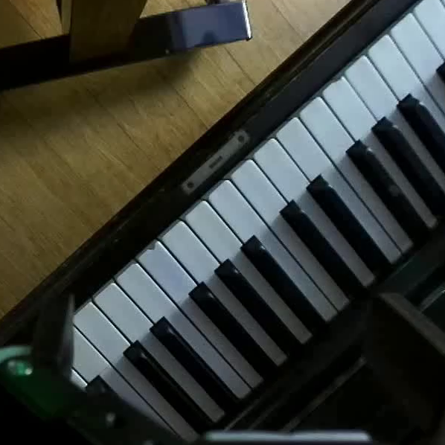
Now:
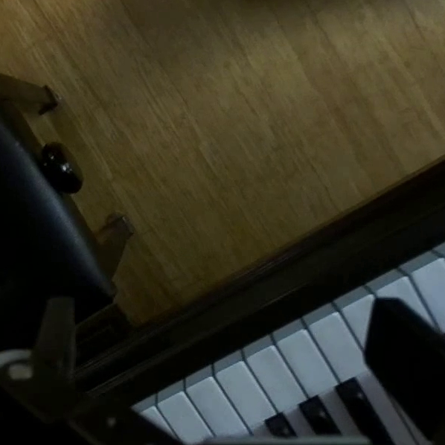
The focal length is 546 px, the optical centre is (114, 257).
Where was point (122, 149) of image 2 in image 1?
out of view
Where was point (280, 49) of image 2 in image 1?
[21, 170]
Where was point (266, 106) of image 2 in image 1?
[20, 220]
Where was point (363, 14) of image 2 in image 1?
[83, 132]
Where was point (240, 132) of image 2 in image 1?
[3, 246]
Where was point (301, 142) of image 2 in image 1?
[58, 246]
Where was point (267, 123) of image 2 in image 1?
[25, 234]
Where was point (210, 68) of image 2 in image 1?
out of view
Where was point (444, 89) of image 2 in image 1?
hidden
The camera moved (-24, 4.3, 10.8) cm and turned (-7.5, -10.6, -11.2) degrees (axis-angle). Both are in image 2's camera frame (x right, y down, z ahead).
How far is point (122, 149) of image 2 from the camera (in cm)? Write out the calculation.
Match in image 1: out of view, so can't triangulate
Estimated depth ~ 109.0 cm
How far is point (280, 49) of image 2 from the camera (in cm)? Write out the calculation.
Match in image 1: (21, 170)
Lens distortion: small
Corrected for the turn = (21, 170) rotated by (7.5, 10.6, 11.2) degrees = (147, 89)
Disparity in x = 147 - 280 = -133 px
Pixels from centre = 147 - 114 = 33 px
Depth = (focal length * move right - pixels from centre * move ahead) / disparity = (546 * (-24) - 33 * 10.8) / (-133) = (-13104 - 356.4) / (-133) = -13460.4 / (-133) = 101.2 cm
